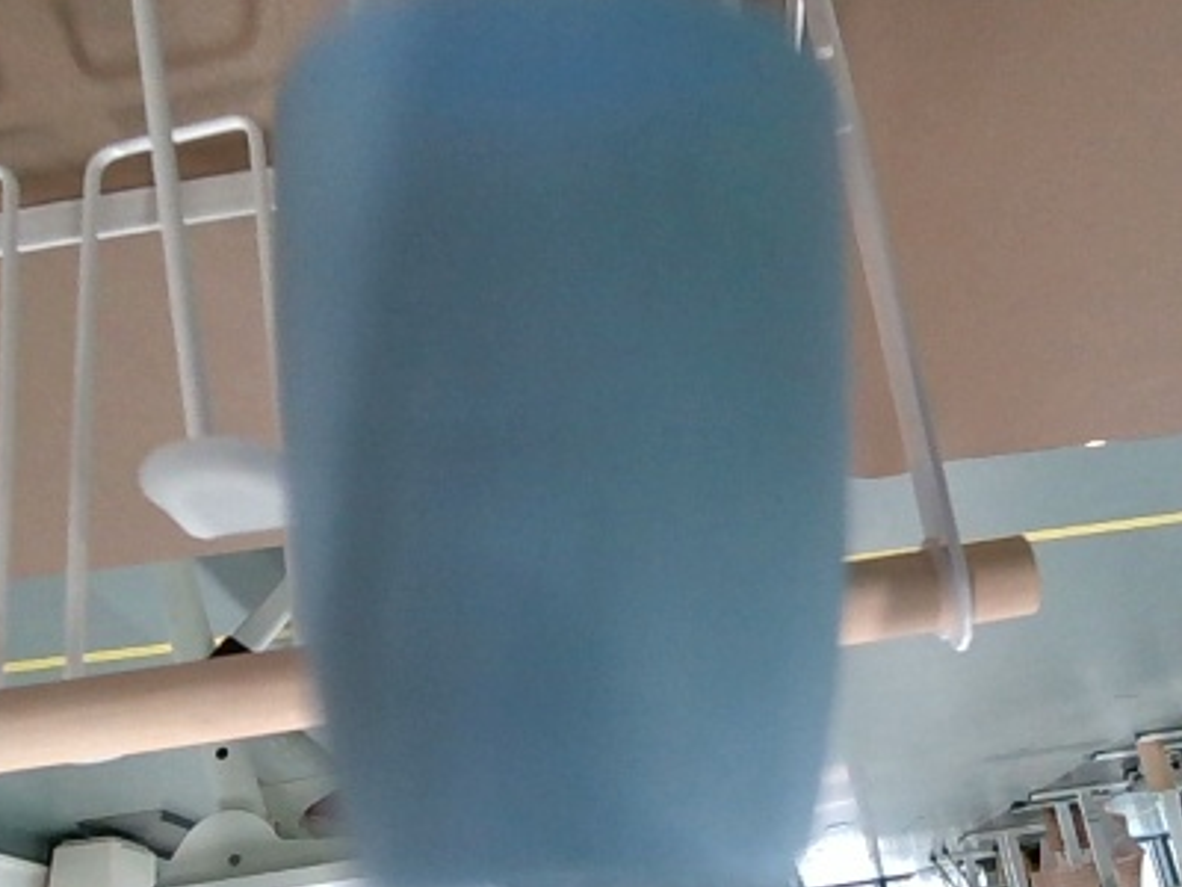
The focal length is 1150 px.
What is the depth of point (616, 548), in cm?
11.9
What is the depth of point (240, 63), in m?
0.271
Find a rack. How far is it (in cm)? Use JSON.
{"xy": [19, 243], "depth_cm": 29.6}
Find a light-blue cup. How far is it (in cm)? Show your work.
Location: (571, 447)
Endpoints: (285, 442), (847, 430)
Size in the image = sqrt((847 - 285)^2 + (442 - 430)^2) = 562 px
Real size: about 6.0 cm
Distance from the camera = focal length * real size / size in the image = 1150 * 6.0 / 562 = 12.3 cm
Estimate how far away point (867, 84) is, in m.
0.310
